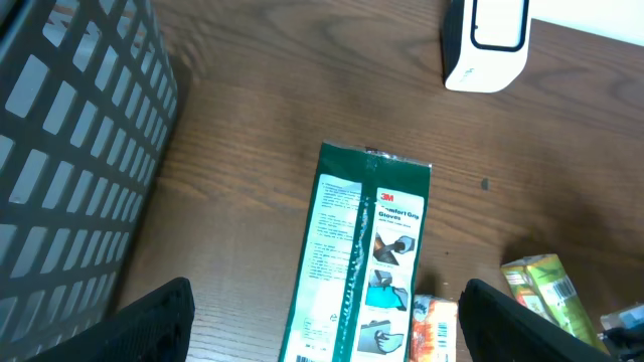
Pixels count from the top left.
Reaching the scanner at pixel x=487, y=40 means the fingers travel 195 millimetres to the right, 53 millimetres up and 351 millimetres forward.
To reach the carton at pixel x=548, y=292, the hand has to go right.
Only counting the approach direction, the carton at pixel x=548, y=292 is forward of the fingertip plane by 185 millimetres.
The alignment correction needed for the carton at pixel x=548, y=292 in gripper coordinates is 237 millimetres to the right and 182 millimetres down.
